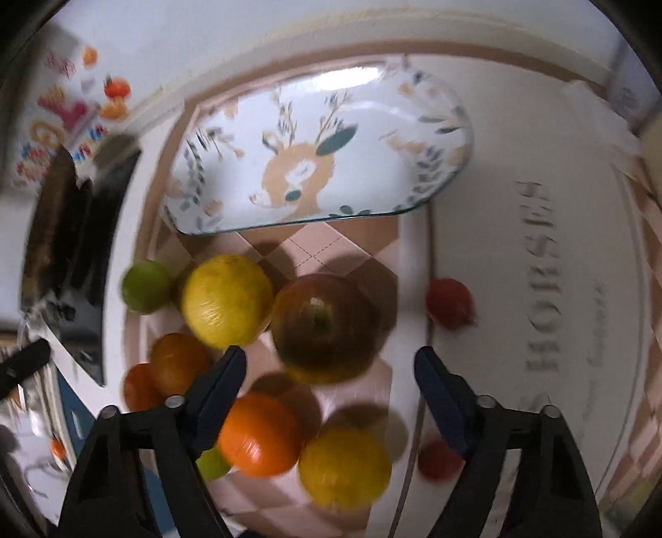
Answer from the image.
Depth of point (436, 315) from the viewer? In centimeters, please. Approximately 13.7 cm.
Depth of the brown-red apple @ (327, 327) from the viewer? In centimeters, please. Approximately 11.6 cm.
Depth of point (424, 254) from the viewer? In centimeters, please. Approximately 15.8 cm.
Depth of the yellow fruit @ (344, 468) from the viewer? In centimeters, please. Approximately 10.4 cm.
